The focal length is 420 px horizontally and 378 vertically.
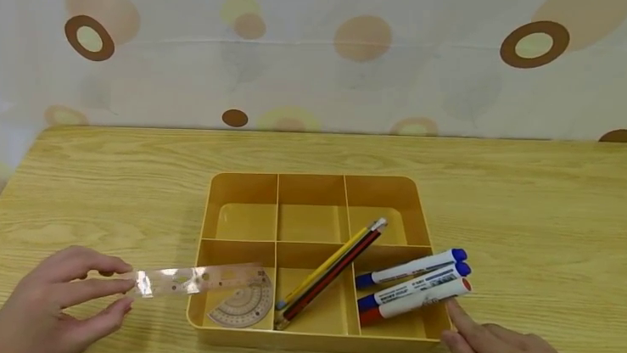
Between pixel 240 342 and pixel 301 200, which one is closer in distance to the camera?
pixel 240 342

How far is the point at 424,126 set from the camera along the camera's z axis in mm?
698

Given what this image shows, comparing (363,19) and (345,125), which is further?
(345,125)

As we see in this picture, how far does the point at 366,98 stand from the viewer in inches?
25.58

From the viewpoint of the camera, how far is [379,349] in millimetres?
484

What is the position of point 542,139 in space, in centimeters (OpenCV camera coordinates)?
(35.4, -6.6, 71.6)

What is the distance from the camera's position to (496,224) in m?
0.596

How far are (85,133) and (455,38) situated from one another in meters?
0.597

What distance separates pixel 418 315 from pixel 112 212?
0.430 metres

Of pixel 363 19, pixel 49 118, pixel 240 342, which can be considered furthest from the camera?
pixel 49 118

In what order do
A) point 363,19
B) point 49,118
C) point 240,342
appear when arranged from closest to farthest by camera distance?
point 240,342, point 363,19, point 49,118

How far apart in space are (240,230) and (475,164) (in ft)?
1.198

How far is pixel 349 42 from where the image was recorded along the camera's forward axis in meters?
0.566

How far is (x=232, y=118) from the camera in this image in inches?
26.87

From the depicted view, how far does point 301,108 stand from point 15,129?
45.1 centimetres

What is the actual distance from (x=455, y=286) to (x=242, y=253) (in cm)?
25.1

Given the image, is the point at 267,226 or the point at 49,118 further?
the point at 49,118

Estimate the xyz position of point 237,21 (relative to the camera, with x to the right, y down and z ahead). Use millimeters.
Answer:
(-99, -226, 531)

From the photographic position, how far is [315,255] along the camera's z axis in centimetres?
54.4

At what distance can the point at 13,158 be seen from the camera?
0.613m

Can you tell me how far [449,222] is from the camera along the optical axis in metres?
0.595

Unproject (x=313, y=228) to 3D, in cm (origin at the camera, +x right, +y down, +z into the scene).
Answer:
(-0.1, 7.5, 56.9)

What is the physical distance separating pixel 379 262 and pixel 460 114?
0.317 metres
